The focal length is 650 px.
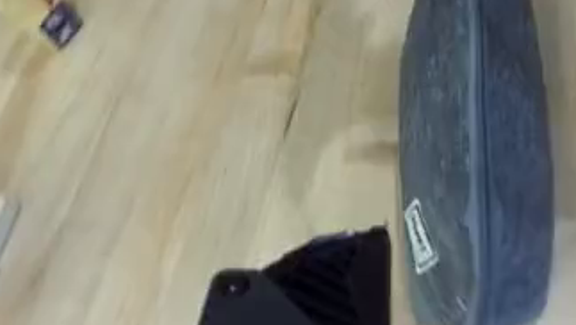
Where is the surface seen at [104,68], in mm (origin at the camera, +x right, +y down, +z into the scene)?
(-137, -70, 528)

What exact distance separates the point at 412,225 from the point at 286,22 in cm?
21.8

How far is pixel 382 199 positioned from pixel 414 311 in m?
0.079

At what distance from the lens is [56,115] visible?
51.9 centimetres

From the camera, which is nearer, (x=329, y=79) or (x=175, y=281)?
(x=175, y=281)

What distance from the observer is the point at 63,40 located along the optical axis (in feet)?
1.793

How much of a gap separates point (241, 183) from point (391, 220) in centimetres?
10.7

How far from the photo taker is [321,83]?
0.465 m

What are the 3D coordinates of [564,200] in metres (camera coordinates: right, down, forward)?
(0.167, 0.023, 0.374)

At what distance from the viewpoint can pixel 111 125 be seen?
0.499m

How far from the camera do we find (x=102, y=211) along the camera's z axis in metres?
0.466

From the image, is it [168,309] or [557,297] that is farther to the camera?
[168,309]

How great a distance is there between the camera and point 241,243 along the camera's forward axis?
16.68 inches

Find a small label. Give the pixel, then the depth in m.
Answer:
[421,238], 0.334 m

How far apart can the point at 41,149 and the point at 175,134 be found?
0.102 metres

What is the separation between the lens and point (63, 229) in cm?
46.8

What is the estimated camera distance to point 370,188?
416 millimetres

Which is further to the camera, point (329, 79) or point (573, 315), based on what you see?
point (329, 79)
